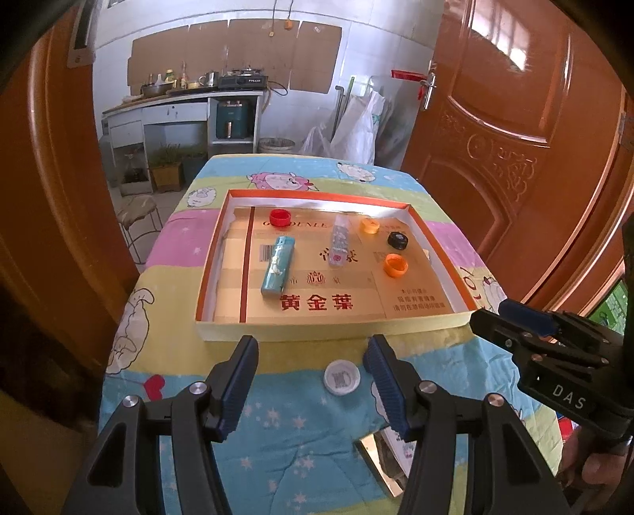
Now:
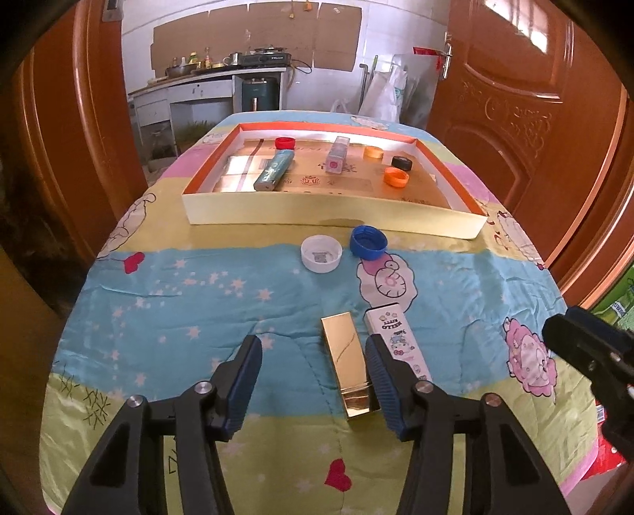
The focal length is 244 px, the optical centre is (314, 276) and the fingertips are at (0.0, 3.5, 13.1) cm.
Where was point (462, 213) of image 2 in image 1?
[456, 314]
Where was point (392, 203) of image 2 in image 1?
[401, 321]
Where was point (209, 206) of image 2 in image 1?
[225, 333]
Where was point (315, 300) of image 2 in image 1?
[343, 424]
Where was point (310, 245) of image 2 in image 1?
[330, 369]
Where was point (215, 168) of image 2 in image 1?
[214, 263]
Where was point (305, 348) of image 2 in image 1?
[340, 462]
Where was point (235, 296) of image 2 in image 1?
[274, 427]
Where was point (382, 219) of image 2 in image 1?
[389, 330]
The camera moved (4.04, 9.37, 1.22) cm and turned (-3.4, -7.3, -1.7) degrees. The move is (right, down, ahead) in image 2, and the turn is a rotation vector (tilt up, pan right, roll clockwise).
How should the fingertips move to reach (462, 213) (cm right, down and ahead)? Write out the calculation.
Same point in image 1: (456, 314)
Lens distortion: too large to triangulate
Depth ≈ 19.8 cm
Right of the camera ≈ 14.2 cm
Down from the camera ≈ -6.1 cm
Offset = (right, down, depth) - fingertips = (14.2, -6.1, 19.8) - (0.0, 3.5, 13.1) = (14.2, -9.6, 6.7) cm
Between the fingers? no
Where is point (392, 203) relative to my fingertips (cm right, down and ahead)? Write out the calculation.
Same point in image 1: (401, 321)
Lens distortion: too large to triangulate
Depth ≈ 19.3 cm
Right of the camera ≈ 6.6 cm
Down from the camera ≈ -6.3 cm
Offset = (right, down, depth) - fingertips = (6.6, -6.3, 19.3) - (0.0, 3.5, 13.1) = (6.6, -9.8, 6.2) cm
Between the fingers? no
